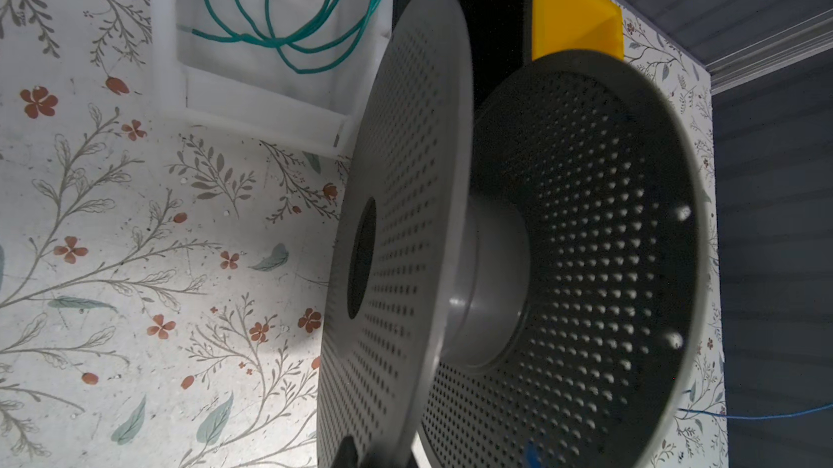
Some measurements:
**Question:** Would shoving the white tray located at (x=265, y=112) leftward bring it closer to the middle of the picture? Format: JSON
**Answer:** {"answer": "no"}

**Question:** If this photo were mirrored left to right, would the part of the white tray located at (x=265, y=112) end up on the left half? Format: JSON
**Answer:** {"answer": "no"}

